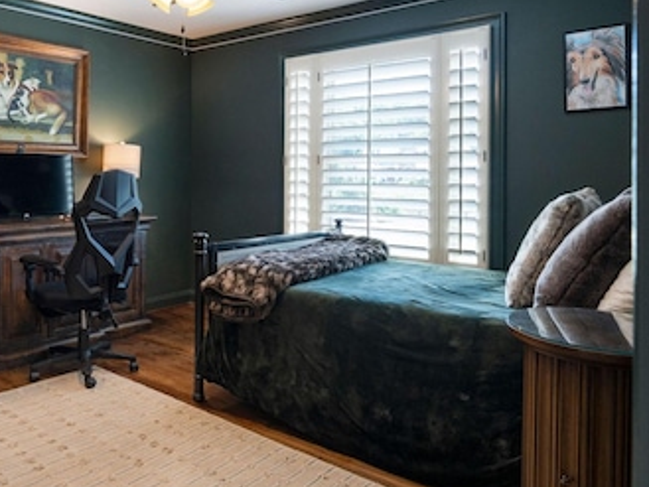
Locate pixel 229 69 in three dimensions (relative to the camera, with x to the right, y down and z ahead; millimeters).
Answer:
(-889, -1630, 4914)

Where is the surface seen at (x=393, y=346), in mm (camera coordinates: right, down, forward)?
(264, 414, 2464)

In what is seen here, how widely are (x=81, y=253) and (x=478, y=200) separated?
8.47ft

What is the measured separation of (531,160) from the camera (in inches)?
147

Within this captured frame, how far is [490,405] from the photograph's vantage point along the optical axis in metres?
2.28

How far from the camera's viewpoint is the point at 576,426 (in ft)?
5.79

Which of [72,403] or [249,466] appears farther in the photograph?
[72,403]

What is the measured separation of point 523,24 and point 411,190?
128 cm

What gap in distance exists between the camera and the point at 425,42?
12.9 feet

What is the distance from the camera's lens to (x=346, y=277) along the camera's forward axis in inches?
120

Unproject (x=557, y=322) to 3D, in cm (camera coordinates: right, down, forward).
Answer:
(69, 23, 189)

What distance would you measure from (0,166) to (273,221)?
2263 mm

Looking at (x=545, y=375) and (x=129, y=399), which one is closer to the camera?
(x=545, y=375)

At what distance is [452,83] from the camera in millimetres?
3868

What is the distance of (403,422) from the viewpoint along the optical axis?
8.11ft

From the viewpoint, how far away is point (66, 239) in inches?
141

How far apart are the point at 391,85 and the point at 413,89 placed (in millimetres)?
170

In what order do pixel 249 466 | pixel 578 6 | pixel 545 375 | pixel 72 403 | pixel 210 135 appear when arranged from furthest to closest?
pixel 210 135, pixel 578 6, pixel 72 403, pixel 249 466, pixel 545 375

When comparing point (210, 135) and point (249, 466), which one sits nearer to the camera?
point (249, 466)

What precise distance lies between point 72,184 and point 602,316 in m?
3.51

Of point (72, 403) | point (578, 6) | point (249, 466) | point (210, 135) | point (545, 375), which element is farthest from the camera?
point (210, 135)

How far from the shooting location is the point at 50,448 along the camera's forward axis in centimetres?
246

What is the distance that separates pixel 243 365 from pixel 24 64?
9.13ft
